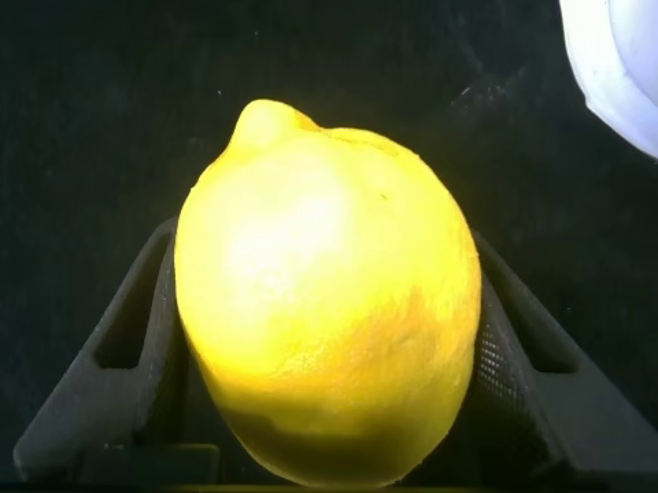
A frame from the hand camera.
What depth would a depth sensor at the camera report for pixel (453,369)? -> 94 millimetres.
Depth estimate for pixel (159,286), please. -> 100 millimetres.
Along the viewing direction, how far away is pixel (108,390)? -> 77 millimetres.
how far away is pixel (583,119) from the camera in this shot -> 123 millimetres.
